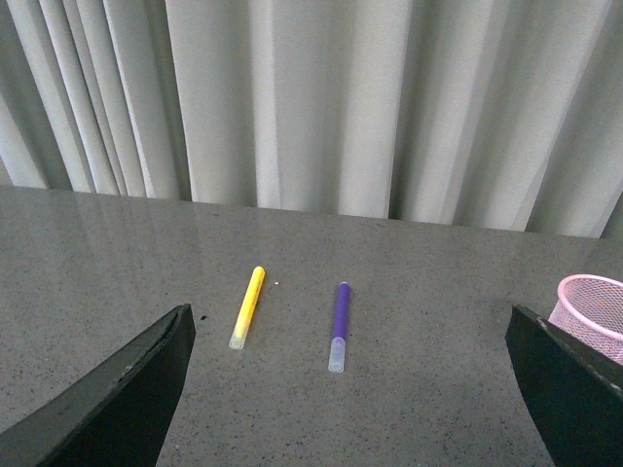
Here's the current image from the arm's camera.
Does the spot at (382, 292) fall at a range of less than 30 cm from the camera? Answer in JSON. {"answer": false}
